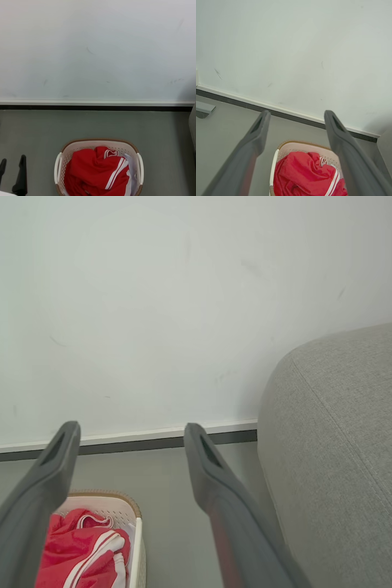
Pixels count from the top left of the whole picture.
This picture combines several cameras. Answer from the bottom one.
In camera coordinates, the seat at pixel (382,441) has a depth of 27.9 cm.
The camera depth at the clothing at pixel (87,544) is 39.6 cm.
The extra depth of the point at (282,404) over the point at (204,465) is 33.0 cm.
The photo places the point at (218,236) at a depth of 49.5 cm.
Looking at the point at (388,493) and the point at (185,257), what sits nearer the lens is the point at (388,493).
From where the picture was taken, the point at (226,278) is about 53.4 cm away.
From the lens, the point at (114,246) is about 48.5 cm away.
